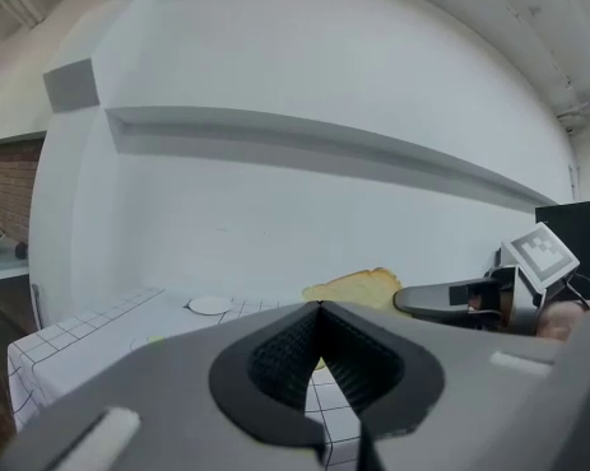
I'm trying to tell which is farther from the camera, point (x=363, y=162) or point (x=319, y=84).
point (x=363, y=162)
Say whether point (x=500, y=234) sits closer to the lens than point (x=224, y=162) does.
no
I need the actual distance from point (x=280, y=45) to point (x=224, y=162), not the on-screen one.
around 53.5 cm
